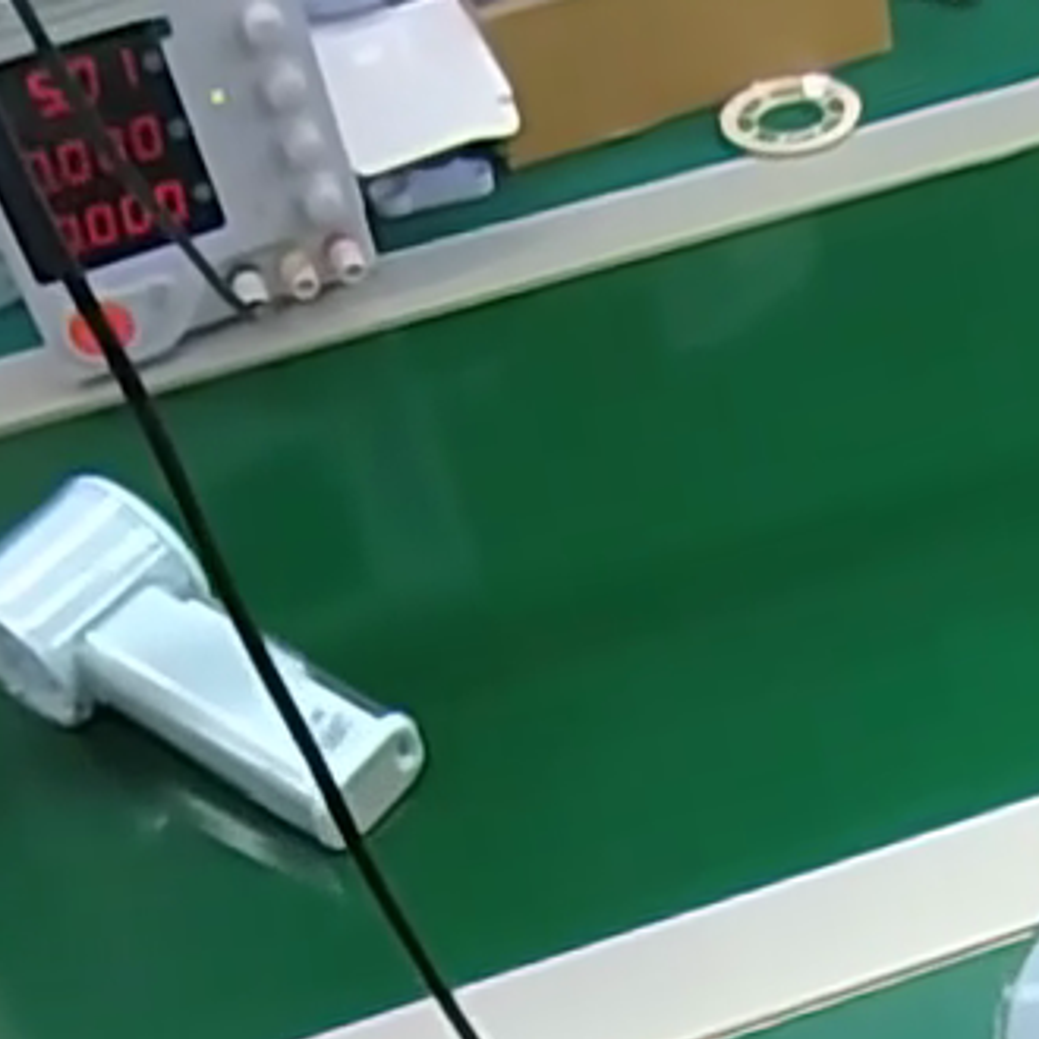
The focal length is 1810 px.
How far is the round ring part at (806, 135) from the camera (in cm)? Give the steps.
Edge pixels: (718, 127), (863, 105)
True size ≈ 6.2 cm
Size in the image = √((863 − 718)² + (127 − 105)²) = 147 px
Distance from the camera = focal length × true size / size in the image = 1810 × 6.2 / 147 = 76.3 cm
